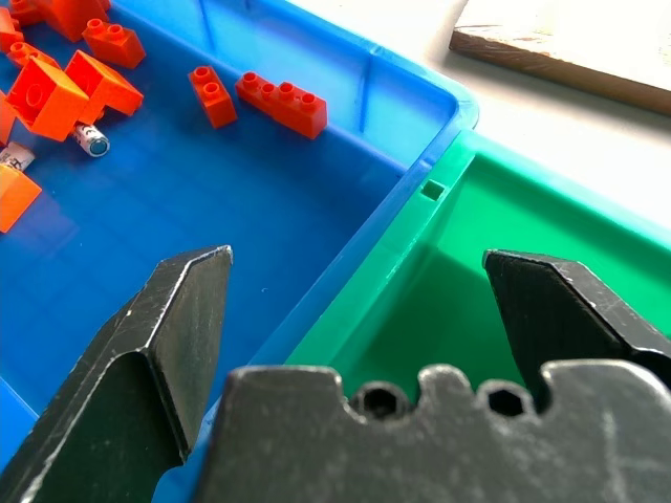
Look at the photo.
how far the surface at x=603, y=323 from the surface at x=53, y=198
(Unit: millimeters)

~258mm

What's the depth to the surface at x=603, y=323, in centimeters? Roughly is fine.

~6cm

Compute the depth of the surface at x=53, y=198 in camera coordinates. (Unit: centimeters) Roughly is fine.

~23cm

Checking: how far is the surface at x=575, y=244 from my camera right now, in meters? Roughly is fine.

~0.15m

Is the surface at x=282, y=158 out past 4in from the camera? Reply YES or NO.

YES

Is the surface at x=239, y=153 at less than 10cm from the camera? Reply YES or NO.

NO

